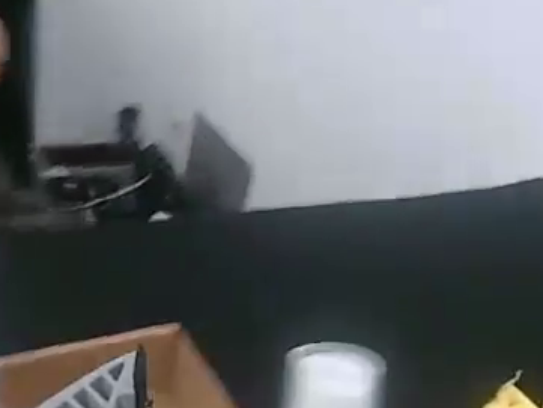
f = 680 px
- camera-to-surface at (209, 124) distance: 1.47 metres.
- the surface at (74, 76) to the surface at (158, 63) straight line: 0.24 metres.
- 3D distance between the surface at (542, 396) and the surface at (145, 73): 1.40 metres.
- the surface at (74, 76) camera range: 1.71 metres.
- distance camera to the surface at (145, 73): 1.71 metres.
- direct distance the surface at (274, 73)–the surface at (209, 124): 0.29 metres.
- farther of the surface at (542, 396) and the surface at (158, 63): The surface at (158, 63).
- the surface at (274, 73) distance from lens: 1.22 metres.
